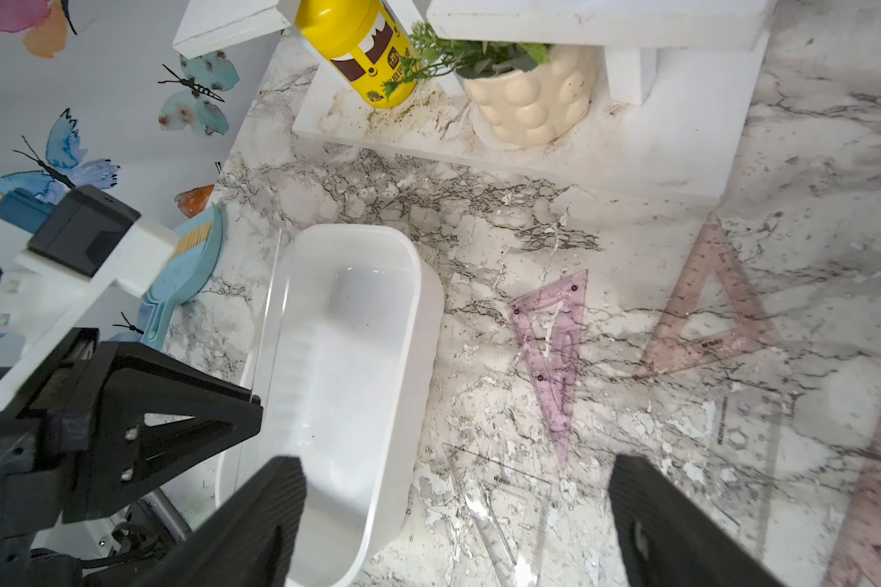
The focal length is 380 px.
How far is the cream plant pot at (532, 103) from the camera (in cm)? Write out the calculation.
Actual size ≈ 8.6 cm
Edges: (483, 119), (595, 78)
Apparent size = √((595 − 483)² + (119 − 78)²) = 119 px
Distance from the camera = focal length × actual size ÷ apparent size = 380 × 8.6 ÷ 119 = 27.5 cm
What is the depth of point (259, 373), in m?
0.333
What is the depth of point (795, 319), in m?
0.227
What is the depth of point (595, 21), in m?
0.162
